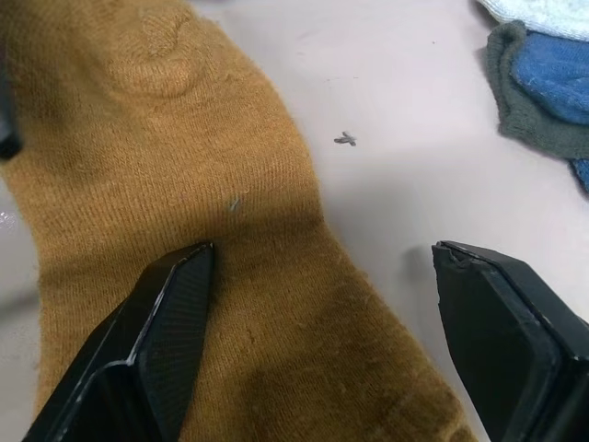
Can you tell me whether the surface at [326, 283] or the surface at [529, 422] is closer to the camera? -> The surface at [529, 422].
Depth reading at the surface at [41, 116]? -> Approximately 0.091 m.
Check whether the distance from the camera to the surface at [267, 133] exceeds 0.069 m. (yes/no) -> Yes.
depth of the surface at [272, 226] -> Approximately 0.102 m.
Compute the depth of the surface at [368, 253] in camera coordinates. -> Approximately 0.111 m.
What is the depth value of the surface at [263, 273]? -> Approximately 0.098 m.
